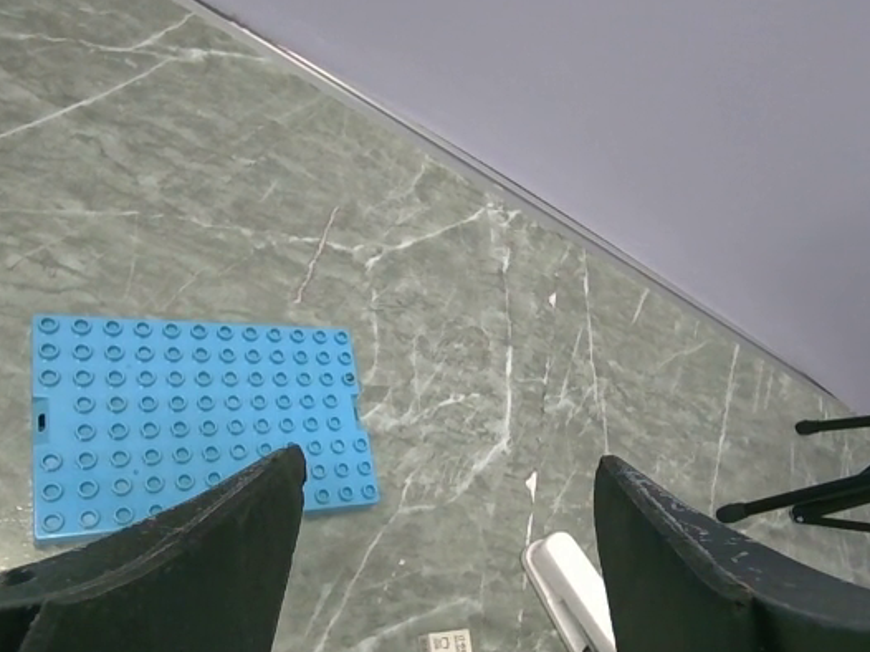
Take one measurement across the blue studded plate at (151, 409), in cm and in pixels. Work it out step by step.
Actual size: about 18.6 cm
Edge pixels: (33, 429), (360, 426)
Size in pixels = sqrt((360 - 33)^2 + (429 - 426)^2) = 327 px
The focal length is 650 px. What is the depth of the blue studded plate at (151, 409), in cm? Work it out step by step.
Distance = focal length * actual size / size in pixels = 650 * 18.6 / 327 = 37.0 cm
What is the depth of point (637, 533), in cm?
10.9
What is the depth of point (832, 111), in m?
0.573
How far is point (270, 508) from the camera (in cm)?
12.5
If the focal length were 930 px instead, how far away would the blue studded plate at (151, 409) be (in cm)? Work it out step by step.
Distance = focal length * actual size / size in pixels = 930 * 18.6 / 327 = 52.9 cm
